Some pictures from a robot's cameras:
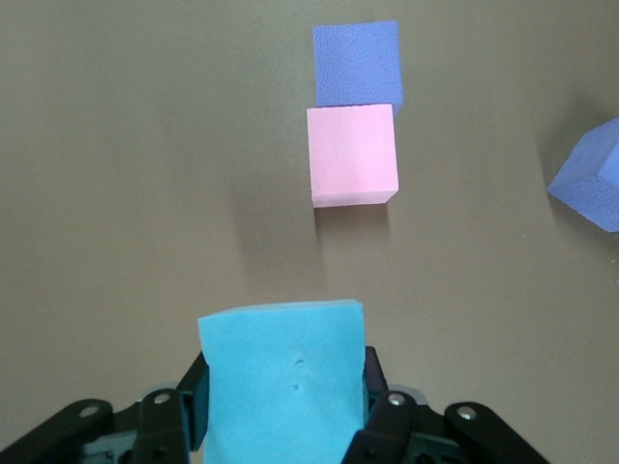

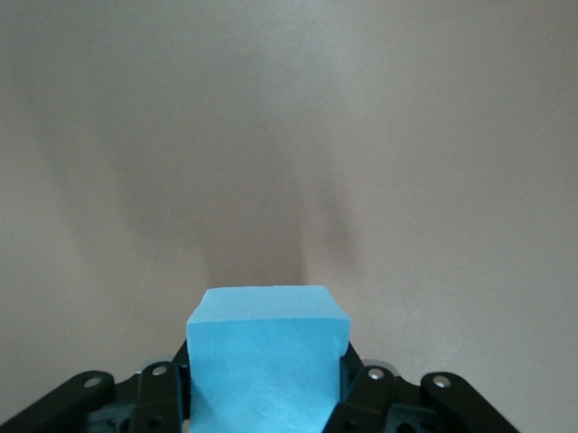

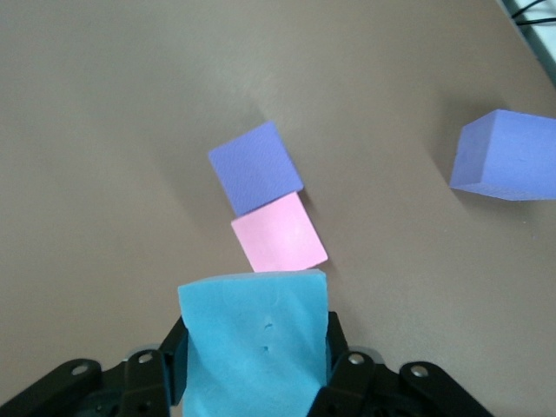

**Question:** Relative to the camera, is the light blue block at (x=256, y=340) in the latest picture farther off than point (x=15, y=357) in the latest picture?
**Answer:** nope

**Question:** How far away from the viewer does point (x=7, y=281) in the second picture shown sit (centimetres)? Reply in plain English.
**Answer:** Measured from the camera, point (x=7, y=281) in the second picture shown is 24.8 cm away.

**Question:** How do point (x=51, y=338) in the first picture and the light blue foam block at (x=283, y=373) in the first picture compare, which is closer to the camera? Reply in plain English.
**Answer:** For point (x=51, y=338) in the first picture versus the light blue foam block at (x=283, y=373) in the first picture, closer to the camera is the light blue foam block at (x=283, y=373) in the first picture.

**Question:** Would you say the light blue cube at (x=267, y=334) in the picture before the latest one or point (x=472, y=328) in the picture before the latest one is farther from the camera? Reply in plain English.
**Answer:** As for the light blue cube at (x=267, y=334) in the picture before the latest one and point (x=472, y=328) in the picture before the latest one, the farther away is point (x=472, y=328) in the picture before the latest one.

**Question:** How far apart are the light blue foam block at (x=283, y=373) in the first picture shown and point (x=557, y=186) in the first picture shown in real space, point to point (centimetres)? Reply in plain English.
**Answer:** Measured in 3D, the distance from the light blue foam block at (x=283, y=373) in the first picture shown to point (x=557, y=186) in the first picture shown is 27.6 cm.

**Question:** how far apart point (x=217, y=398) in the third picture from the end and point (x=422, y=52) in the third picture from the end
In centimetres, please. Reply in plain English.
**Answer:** The estimated distance from point (x=422, y=52) in the third picture from the end to point (x=217, y=398) in the third picture from the end is 31.2 cm.

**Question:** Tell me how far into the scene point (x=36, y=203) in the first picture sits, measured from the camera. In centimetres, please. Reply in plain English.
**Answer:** The estimated depth of point (x=36, y=203) in the first picture from the camera is 32.6 cm.

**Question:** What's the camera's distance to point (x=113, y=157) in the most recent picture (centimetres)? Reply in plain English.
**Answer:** Seen from the camera, point (x=113, y=157) in the most recent picture lies at a depth of 34.6 cm.

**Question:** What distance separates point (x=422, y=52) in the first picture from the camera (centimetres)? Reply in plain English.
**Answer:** The z-distance from the camera to point (x=422, y=52) in the first picture is 31.9 cm.

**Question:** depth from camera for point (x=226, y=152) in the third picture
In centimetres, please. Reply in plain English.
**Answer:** Point (x=226, y=152) in the third picture has a depth from the camera of 27.7 cm.

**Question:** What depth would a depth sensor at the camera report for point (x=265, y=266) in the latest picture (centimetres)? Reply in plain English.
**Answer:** Point (x=265, y=266) in the latest picture sits 27.6 cm from the camera.

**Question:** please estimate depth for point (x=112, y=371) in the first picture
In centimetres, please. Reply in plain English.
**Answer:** Point (x=112, y=371) in the first picture is at a depth of 31.5 cm.

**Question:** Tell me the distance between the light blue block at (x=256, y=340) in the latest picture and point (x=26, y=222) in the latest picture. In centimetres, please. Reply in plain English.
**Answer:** The distance from the light blue block at (x=256, y=340) in the latest picture to point (x=26, y=222) in the latest picture is 34.4 cm.

